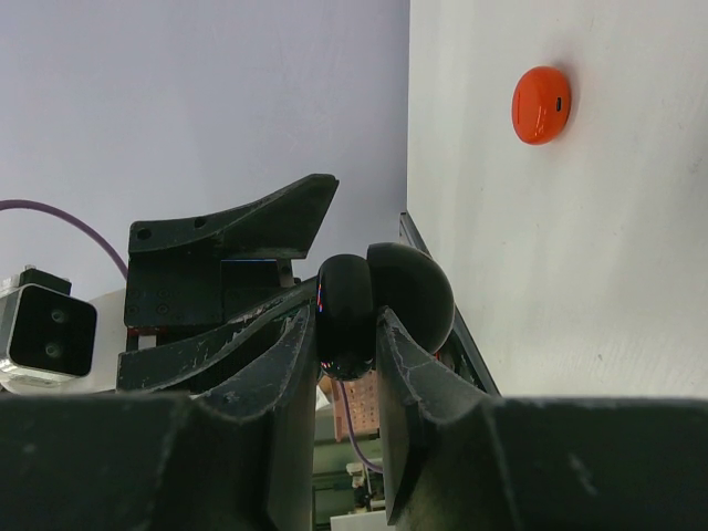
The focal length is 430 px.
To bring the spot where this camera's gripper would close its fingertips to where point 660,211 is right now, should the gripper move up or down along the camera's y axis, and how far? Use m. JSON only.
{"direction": "up", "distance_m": 0.043}

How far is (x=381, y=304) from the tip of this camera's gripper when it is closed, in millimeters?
12

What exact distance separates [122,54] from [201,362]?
2.230 ft

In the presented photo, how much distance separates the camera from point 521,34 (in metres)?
0.32

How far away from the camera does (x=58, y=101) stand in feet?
2.31

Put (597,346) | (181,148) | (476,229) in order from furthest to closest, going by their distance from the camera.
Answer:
1. (181,148)
2. (476,229)
3. (597,346)

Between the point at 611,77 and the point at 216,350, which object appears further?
the point at 611,77

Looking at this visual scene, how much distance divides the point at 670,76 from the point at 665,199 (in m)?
0.05

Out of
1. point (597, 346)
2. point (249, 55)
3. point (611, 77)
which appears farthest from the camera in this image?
point (249, 55)

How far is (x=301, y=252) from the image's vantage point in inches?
9.98

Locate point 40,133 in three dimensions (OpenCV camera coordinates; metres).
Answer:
(-0.535, -0.228, 0.728)

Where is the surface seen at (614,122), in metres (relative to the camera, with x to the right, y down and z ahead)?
(0.139, -0.077, 0.228)

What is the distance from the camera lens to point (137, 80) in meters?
0.70

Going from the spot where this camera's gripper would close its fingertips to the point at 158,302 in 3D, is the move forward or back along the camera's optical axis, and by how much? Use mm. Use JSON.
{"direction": "forward", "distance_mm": 79}

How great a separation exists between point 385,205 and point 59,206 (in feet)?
2.02

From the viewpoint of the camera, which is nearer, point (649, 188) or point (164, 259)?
point (649, 188)

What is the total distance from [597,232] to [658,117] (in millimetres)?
73

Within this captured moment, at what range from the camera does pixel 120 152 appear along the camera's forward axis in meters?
0.76

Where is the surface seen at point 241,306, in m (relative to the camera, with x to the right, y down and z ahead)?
(-0.063, 0.022, 0.242)

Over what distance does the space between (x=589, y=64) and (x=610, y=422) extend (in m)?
0.27

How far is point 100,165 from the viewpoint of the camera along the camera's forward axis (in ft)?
2.51

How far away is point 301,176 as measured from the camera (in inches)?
31.90

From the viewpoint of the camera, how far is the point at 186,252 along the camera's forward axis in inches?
9.28

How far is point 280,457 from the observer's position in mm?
69

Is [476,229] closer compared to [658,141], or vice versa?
[658,141]

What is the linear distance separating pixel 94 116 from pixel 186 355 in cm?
70.0

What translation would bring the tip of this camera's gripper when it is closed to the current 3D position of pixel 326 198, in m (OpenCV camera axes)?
(-0.012, -0.051, 0.067)
